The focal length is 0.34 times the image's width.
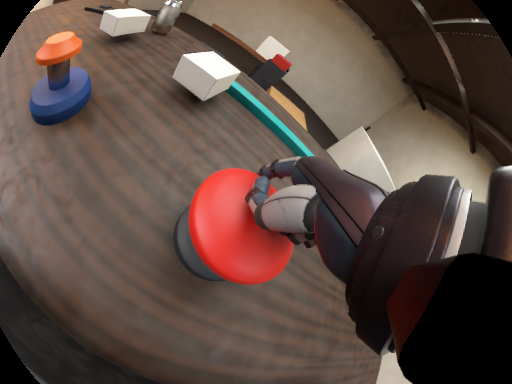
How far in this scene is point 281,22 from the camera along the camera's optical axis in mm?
2691

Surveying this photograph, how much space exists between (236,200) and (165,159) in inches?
5.27

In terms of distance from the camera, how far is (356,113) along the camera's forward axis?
3.739 m

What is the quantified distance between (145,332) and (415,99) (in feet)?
17.445

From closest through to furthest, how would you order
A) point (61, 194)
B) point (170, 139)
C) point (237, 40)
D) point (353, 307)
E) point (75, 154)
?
point (353, 307) < point (61, 194) < point (75, 154) < point (170, 139) < point (237, 40)

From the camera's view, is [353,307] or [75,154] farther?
[75,154]

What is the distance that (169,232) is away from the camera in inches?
6.77

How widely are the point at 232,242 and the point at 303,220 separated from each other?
57 millimetres

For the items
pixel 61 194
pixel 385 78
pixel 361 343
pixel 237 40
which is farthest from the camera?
pixel 385 78

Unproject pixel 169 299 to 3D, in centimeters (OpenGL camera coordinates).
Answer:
(-8.8, -11.0, -13.9)

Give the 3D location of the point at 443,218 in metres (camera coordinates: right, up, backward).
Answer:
(0.040, -0.006, -0.021)

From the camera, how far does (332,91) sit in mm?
3590

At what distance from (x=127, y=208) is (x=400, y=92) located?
17.398 ft

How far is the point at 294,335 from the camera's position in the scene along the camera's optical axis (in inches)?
7.97

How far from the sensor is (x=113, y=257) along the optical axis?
121 mm

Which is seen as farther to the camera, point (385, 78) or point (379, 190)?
point (385, 78)

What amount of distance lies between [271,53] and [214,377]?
2.875m

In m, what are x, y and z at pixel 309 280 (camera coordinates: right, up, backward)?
(0.095, -0.158, -0.273)

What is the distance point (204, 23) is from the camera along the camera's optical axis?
9.592 ft

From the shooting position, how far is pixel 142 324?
10.8 cm

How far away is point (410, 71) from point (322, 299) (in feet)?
15.117

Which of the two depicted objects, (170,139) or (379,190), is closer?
(379,190)

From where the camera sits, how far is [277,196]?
9.0cm
